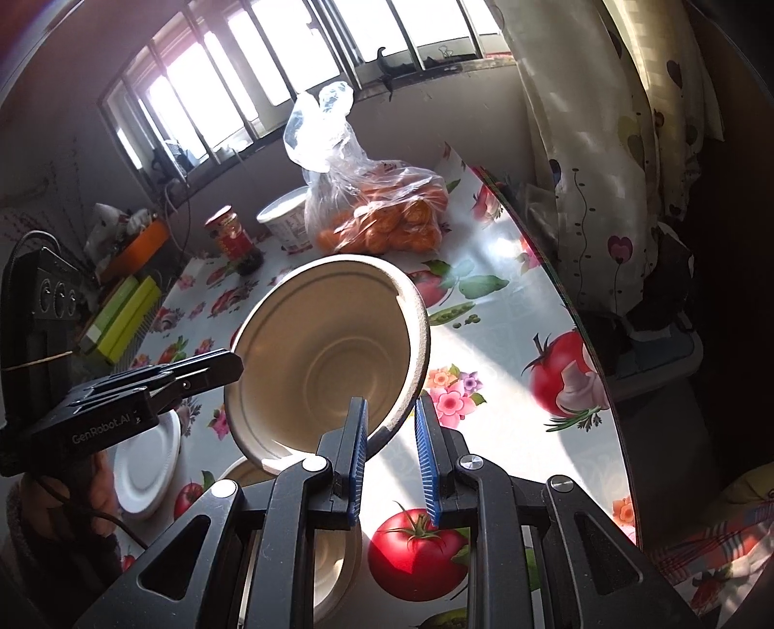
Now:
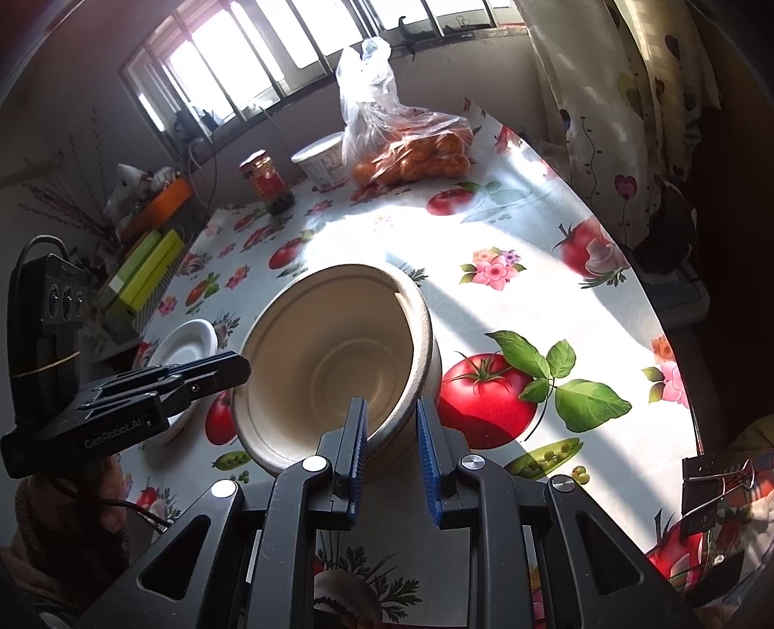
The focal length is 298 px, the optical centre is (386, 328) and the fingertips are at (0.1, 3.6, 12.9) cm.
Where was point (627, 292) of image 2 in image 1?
[599, 439]
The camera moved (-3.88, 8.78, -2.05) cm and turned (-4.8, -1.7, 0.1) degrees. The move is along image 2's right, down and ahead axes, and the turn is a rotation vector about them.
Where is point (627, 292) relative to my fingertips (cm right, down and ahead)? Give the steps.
Match in image 1: (599, 439)
Lens distortion: too large to triangulate
Estimated depth ≈ 17.0 cm
Right of the camera ≈ 18.3 cm
Down from the camera ≈ -2.8 cm
Offset = (right, down, depth) − fingertips = (18.3, -2.8, 17.0) − (0.1, 3.6, 12.9) = (18.2, -6.4, 4.1) cm
Between the fingers? no
